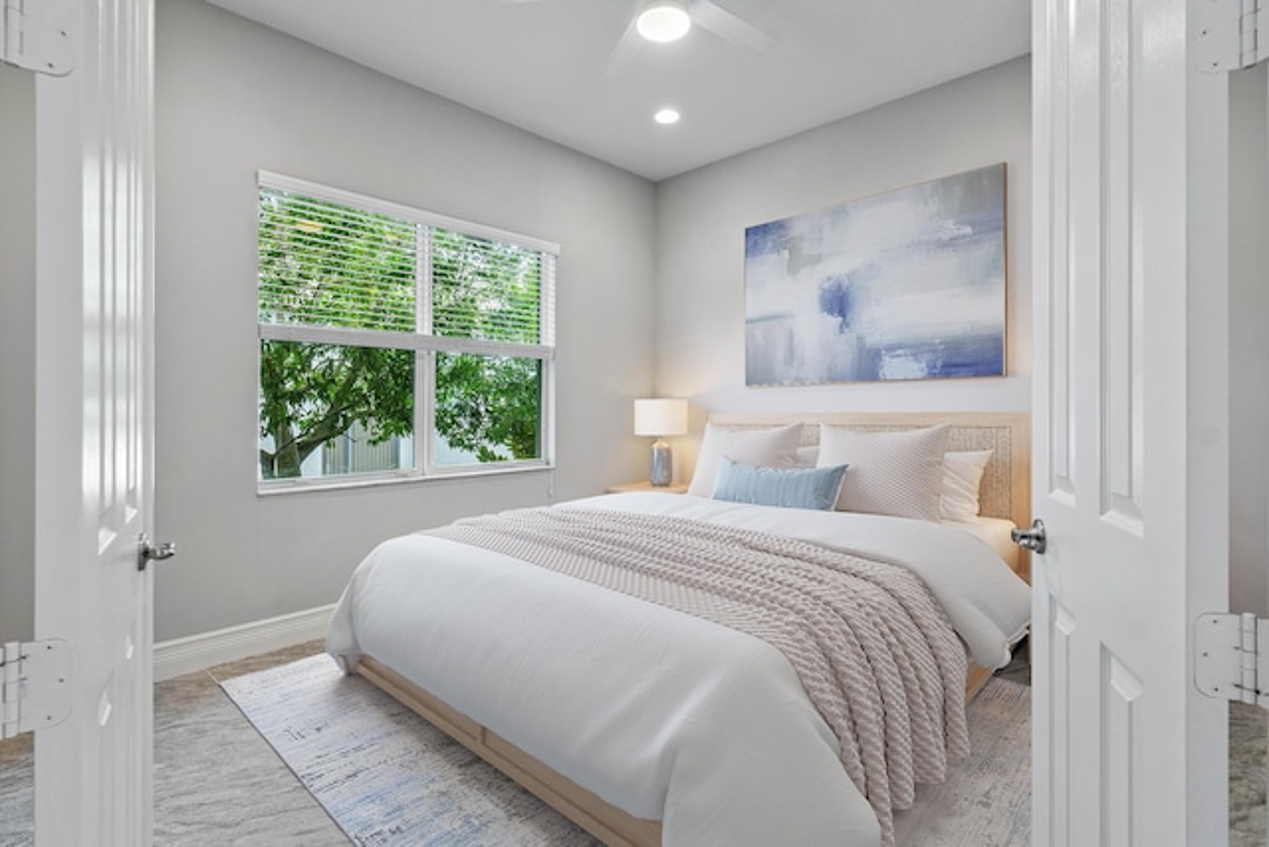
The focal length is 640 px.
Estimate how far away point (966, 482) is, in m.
3.184
